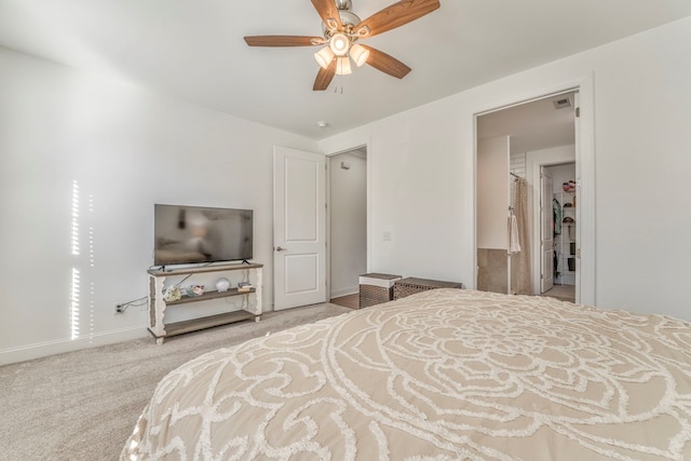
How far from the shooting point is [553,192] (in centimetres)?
621

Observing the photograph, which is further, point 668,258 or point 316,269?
point 316,269

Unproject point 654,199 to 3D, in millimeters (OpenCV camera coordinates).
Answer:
(2241, -227, 2131)

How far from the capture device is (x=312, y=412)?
2.10 feet

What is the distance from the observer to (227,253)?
351 cm

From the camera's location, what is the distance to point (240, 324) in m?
3.48

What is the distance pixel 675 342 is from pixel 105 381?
10.6ft

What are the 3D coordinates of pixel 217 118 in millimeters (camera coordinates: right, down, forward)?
(-1598, -1402, 3672)

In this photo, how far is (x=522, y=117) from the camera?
362cm

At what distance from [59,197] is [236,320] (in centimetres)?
204

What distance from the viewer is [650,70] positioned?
2.15 metres

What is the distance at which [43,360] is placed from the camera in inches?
99.3

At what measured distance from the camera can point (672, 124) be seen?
208cm

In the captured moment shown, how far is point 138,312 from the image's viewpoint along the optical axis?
10.1 feet

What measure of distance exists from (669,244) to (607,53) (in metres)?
1.53

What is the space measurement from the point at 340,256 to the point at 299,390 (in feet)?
15.0

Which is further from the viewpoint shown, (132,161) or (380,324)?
(132,161)

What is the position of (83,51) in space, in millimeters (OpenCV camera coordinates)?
(-2205, -1509, 2477)

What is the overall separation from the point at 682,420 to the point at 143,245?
3.82 m

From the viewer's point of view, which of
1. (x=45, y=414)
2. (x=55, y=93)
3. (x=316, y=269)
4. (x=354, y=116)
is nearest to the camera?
(x=45, y=414)

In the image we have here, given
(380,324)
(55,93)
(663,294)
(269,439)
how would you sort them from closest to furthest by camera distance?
(269,439) → (380,324) → (663,294) → (55,93)

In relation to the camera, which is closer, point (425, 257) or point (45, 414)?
point (45, 414)

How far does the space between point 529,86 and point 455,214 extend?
4.39 feet
